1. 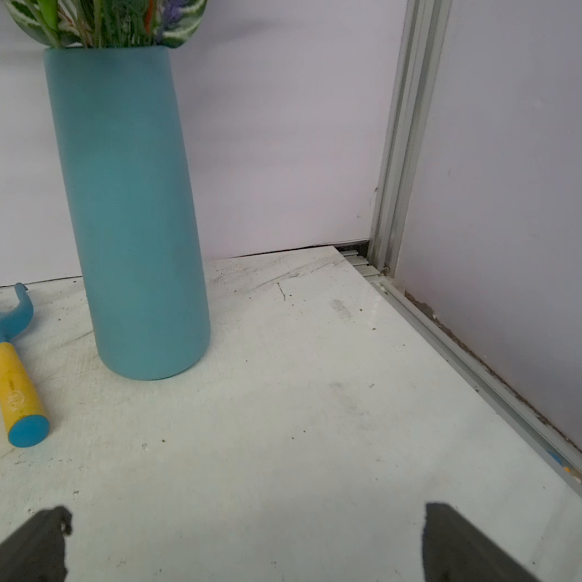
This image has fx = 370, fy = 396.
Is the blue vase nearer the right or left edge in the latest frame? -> left
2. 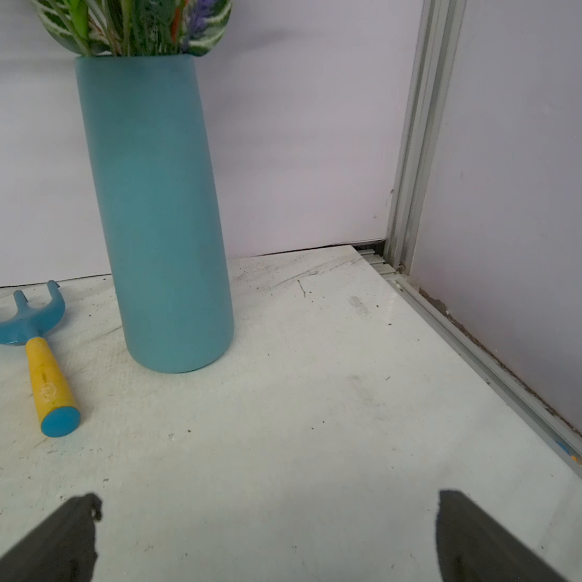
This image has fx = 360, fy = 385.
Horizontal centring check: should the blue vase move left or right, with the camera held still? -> right
